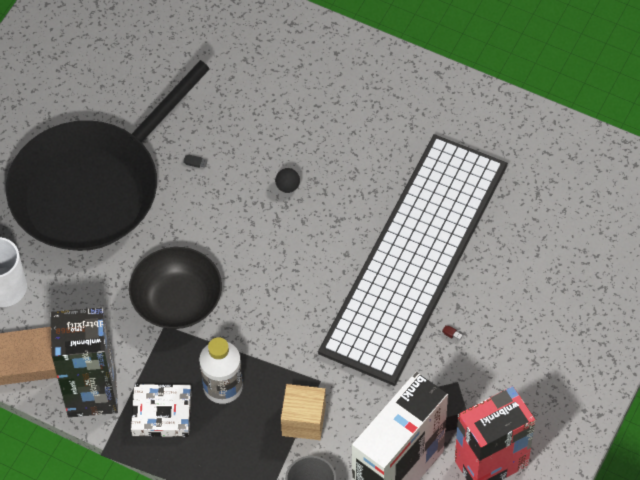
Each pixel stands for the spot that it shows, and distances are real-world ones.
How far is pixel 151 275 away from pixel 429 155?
48.8cm

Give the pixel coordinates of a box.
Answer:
[403, 434]

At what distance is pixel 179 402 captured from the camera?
334.7 cm

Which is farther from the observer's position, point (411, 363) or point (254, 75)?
point (254, 75)

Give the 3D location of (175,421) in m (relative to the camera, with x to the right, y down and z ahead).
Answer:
(-0.216, 0.271, 3.331)

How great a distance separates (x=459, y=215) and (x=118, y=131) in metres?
0.563

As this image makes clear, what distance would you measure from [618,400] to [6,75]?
1.141 meters

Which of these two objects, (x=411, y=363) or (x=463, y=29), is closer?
(x=411, y=363)

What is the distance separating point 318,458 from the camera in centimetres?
323.5

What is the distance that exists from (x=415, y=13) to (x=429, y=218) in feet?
3.626

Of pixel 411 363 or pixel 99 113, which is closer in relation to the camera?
pixel 411 363

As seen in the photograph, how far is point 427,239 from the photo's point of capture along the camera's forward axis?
3.492 m

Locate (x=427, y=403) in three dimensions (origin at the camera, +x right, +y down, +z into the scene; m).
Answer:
(0.152, 0.231, 3.149)

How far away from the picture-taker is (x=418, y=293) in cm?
344.4

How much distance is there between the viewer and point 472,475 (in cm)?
326.2

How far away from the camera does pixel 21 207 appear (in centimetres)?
353.2

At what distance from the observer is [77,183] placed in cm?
356.8

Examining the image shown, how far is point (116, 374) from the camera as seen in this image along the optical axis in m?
3.402
